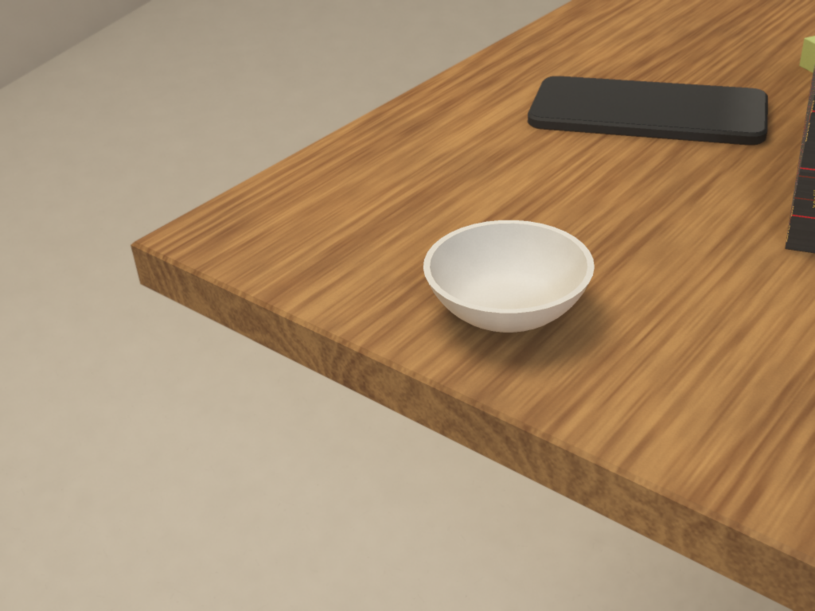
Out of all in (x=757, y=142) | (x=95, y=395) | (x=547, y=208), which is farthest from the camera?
(x=95, y=395)

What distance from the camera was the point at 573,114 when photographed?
631 mm

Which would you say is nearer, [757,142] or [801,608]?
[801,608]

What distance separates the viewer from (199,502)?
1.423m

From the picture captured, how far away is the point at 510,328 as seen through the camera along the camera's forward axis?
1.457 ft

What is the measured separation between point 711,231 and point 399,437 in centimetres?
102.8

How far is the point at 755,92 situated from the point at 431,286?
312 mm

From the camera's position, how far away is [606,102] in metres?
0.643

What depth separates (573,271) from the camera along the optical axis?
0.473m

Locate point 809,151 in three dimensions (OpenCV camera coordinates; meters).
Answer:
(0.190, -0.073, 0.474)

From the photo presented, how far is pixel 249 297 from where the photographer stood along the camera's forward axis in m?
0.499

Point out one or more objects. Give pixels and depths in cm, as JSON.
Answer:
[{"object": "bowl", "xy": [508, 274], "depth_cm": 49.3}]

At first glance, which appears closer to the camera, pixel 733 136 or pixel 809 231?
pixel 809 231

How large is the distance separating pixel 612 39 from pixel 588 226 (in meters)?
0.274

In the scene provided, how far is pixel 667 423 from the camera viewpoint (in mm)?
407

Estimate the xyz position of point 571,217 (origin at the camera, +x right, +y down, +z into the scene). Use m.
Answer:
(0.089, -0.048, 0.544)

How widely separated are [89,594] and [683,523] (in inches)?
43.11

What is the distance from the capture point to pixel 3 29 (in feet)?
8.837
